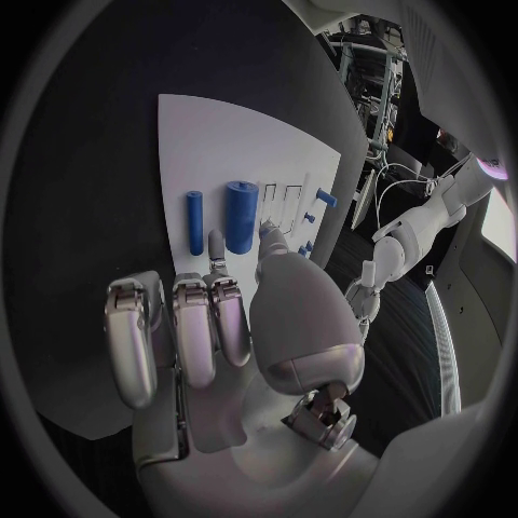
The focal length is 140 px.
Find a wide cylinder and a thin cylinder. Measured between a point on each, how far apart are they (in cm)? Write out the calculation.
Wide cylinder: pixel (242, 214), depth ~ 13.9 cm
Thin cylinder: pixel (194, 221), depth ~ 12.1 cm
Difference across the image ~ 4.2 cm
Depth difference = 13.9 - 12.1 = 1.8 cm
Total distance = sqrt(difference across the image**2 + depth difference**2) = sqrt(4.2**2 + 1.8**2) = 4.6 cm
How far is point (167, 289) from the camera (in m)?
0.150
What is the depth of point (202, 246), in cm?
14.1
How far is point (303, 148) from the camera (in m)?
0.198
